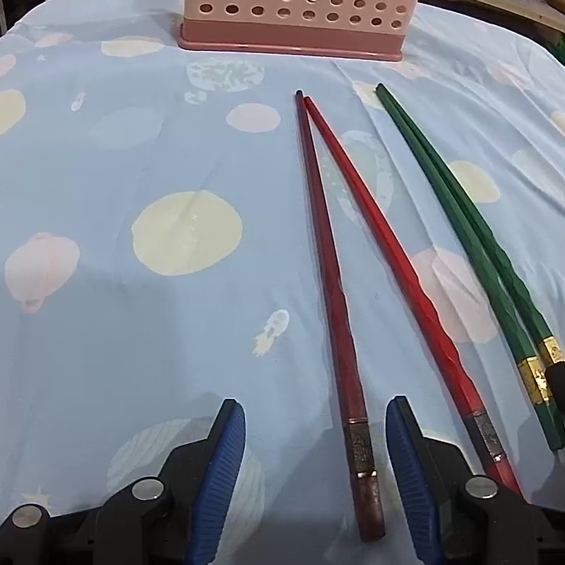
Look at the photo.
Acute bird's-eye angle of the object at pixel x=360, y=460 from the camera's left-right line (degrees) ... 84
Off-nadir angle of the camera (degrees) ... 36
